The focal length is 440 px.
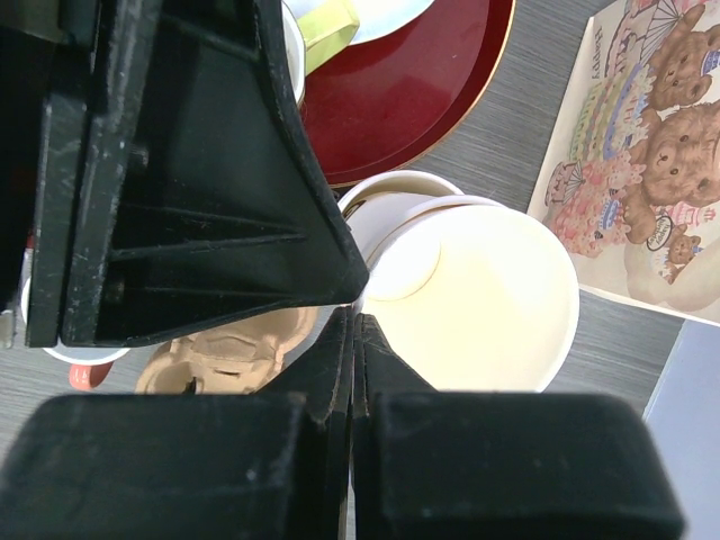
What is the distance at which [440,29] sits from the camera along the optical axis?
337 mm

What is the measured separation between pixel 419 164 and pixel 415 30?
0.100 metres

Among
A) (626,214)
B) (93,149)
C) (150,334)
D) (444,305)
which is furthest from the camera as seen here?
(626,214)

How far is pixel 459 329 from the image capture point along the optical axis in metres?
0.203

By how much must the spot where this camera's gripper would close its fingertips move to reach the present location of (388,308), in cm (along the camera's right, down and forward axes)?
(1.7, 0.2, 7.6)

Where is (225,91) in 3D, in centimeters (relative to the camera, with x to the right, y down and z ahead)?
(-2.5, -3.2, 8.0)

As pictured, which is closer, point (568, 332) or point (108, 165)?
point (108, 165)

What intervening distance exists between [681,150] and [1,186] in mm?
291

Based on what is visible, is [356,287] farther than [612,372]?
No

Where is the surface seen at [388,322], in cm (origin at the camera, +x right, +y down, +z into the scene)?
(1.3, 2.7, 22.2)

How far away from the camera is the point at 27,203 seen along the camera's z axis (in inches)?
2.95

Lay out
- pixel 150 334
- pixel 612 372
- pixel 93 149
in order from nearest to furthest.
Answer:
1. pixel 93 149
2. pixel 150 334
3. pixel 612 372

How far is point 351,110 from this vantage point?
0.339 meters

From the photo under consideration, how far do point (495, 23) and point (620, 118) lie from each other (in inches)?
4.71

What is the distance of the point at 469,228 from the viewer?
176 millimetres

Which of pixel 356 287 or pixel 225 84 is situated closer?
pixel 225 84

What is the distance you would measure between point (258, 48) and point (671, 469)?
52.6 centimetres

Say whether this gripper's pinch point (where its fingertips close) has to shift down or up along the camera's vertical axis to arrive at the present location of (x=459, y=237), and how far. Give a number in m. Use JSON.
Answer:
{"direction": "up", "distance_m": 0.032}

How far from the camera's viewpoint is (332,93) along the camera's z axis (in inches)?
13.22

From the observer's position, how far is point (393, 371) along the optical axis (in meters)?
0.091

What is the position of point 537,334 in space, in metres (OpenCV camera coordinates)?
(0.070, 0.026, 0.175)

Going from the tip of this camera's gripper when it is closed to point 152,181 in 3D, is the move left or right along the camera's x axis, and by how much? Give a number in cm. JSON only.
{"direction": "left", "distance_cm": 3.8}

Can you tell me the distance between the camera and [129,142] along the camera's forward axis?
0.065 metres

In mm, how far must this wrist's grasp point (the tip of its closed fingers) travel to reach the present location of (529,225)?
69

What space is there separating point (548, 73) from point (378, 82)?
0.470ft

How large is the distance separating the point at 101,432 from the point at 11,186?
0.061 m

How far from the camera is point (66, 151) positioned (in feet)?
0.201
